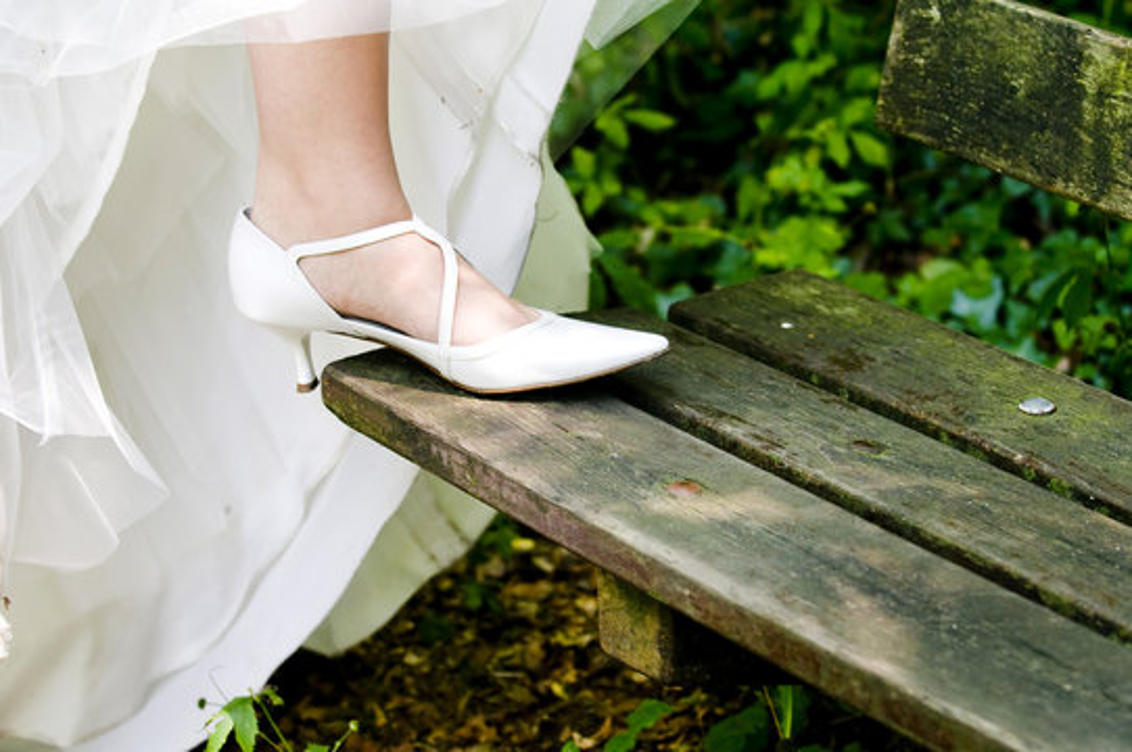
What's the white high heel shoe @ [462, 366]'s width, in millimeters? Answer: About 69 millimeters
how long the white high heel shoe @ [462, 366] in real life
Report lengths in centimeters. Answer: About 25 centimeters
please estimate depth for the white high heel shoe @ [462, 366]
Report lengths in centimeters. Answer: About 135 centimeters
